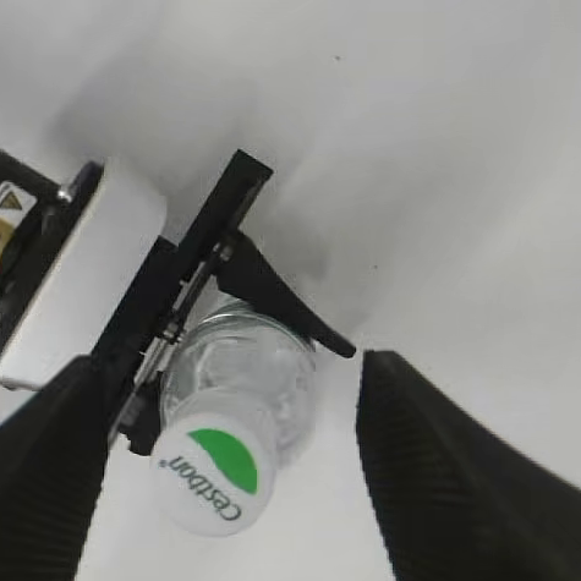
**How far do the arm's fingertips sit from the bottle?
(A) 3.6 centimetres
(B) 7.7 centimetres
(C) 1.6 centimetres
(D) 0.8 centimetres**
(B) 7.7 centimetres

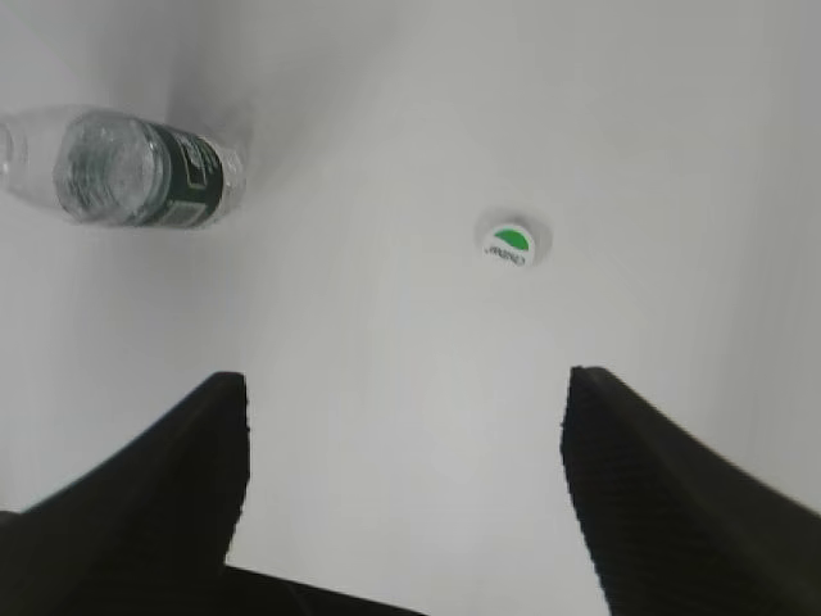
**How far do the arm's fingertips sit from the bottle?
(A) 43.4 centimetres
(B) 85.3 centimetres
(C) 22.0 centimetres**
(C) 22.0 centimetres

